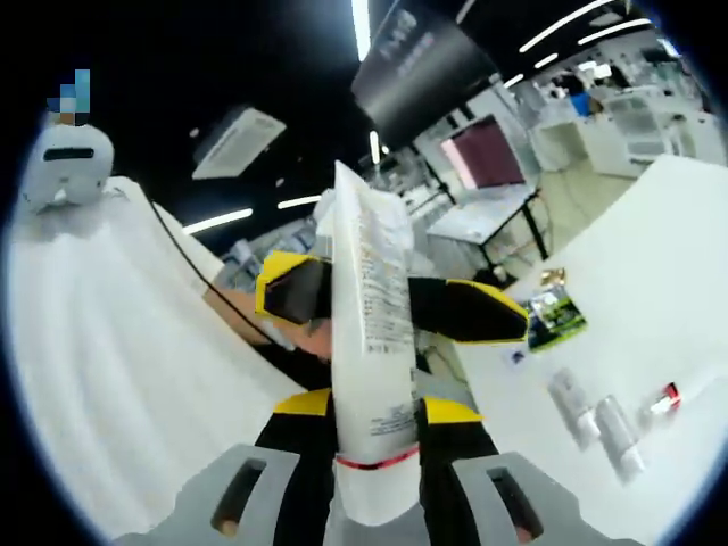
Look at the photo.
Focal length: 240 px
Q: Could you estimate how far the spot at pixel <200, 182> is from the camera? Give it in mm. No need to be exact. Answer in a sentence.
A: It's roughly 2322 millimeters from the lens.
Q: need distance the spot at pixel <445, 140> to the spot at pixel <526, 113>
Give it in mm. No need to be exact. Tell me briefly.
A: About 3306 millimeters apart.
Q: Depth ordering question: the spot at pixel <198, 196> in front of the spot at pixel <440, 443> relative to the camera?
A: No
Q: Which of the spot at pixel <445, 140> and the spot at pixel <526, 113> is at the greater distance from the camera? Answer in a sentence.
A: It's the spot at pixel <526, 113>.
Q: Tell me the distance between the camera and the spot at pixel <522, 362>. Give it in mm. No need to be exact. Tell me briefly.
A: Approximately 344 millimeters.
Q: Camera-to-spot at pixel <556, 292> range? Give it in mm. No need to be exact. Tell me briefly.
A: Maybe 392 millimeters.
